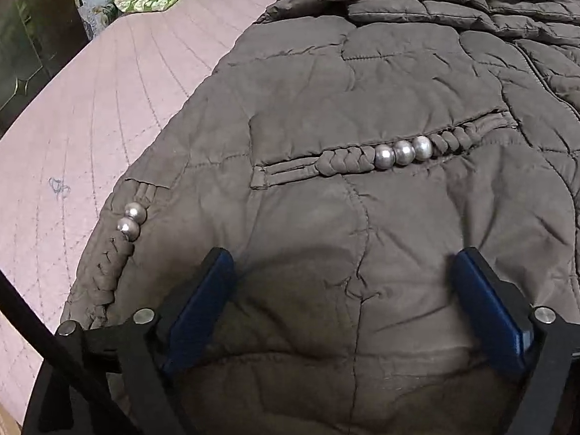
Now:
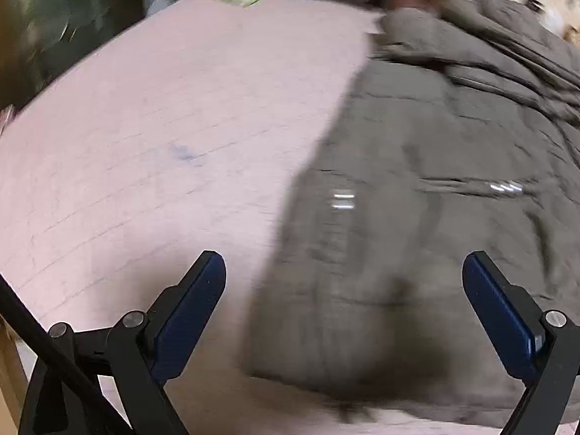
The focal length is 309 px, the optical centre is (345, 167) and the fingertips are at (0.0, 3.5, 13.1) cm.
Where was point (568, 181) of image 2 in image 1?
[533, 119]
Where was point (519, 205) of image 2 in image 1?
[434, 175]
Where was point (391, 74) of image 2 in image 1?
[267, 34]
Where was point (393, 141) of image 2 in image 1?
[232, 120]
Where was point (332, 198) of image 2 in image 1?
[122, 217]
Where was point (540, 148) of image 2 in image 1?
[483, 76]
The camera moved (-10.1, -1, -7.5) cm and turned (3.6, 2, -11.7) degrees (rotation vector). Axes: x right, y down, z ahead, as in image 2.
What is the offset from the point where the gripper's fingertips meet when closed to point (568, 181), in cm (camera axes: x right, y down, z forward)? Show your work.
In image 1: (533, 119)
Lens distortion: too large to triangulate
Estimated depth ≈ 22.3 cm
Right of the camera ≈ 20.0 cm
Down from the camera ≈ 1.3 cm
From the fingertips = (right, down, depth) − fingertips = (20.0, 1.3, 22.3) − (0.0, 3.5, 13.1) = (20.0, -2.2, 9.2) cm
Would closing now pinch that exact spot? no
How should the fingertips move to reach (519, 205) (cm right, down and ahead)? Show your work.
In image 1: (434, 175)
Lens distortion: too large to triangulate
Estimated depth ≈ 20.0 cm
Right of the camera ≈ 12.8 cm
Down from the camera ≈ 2.8 cm
From the fingertips = (right, down, depth) − fingertips = (12.8, 2.8, 20.0) − (0.0, 3.5, 13.1) = (12.8, -0.7, 6.9) cm
Would closing now pinch that exact spot? no
